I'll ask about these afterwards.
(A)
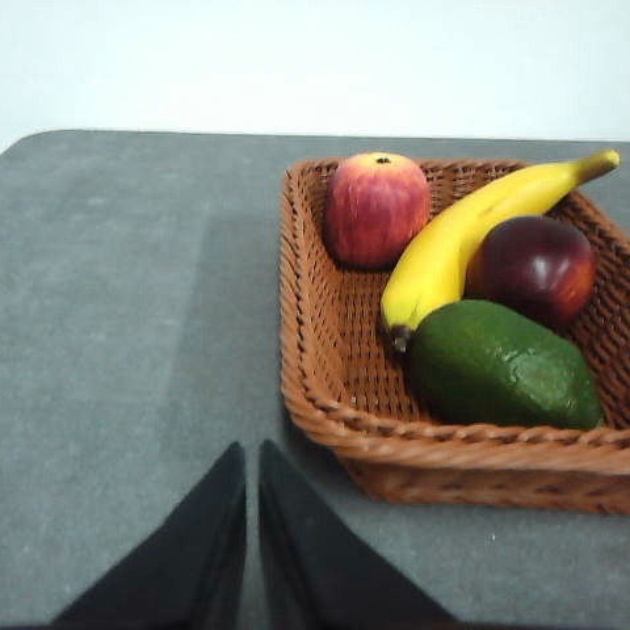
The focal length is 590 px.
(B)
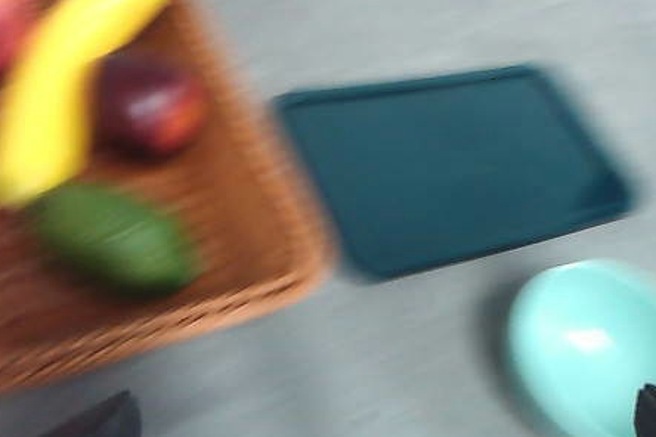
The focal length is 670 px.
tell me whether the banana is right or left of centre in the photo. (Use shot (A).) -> right
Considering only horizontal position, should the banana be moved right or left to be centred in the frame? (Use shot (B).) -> right
